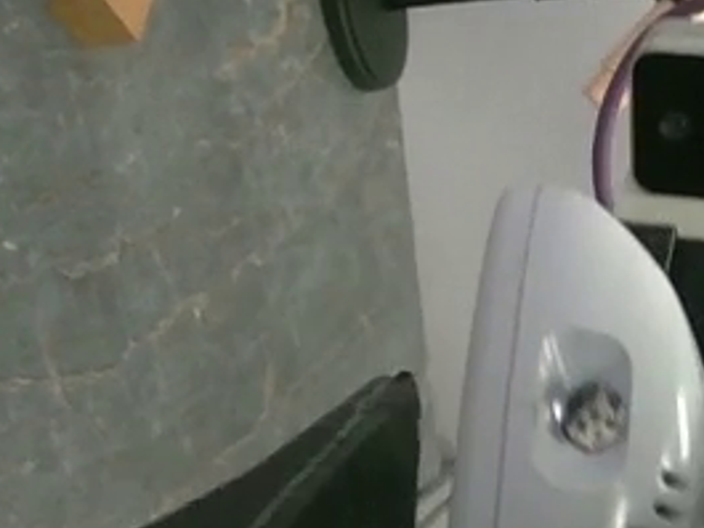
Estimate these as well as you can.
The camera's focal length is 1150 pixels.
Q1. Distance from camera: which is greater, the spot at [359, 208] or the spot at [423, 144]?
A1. The spot at [423, 144]

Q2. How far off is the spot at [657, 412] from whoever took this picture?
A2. 13.4 cm

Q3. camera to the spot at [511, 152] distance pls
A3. 85.3 cm

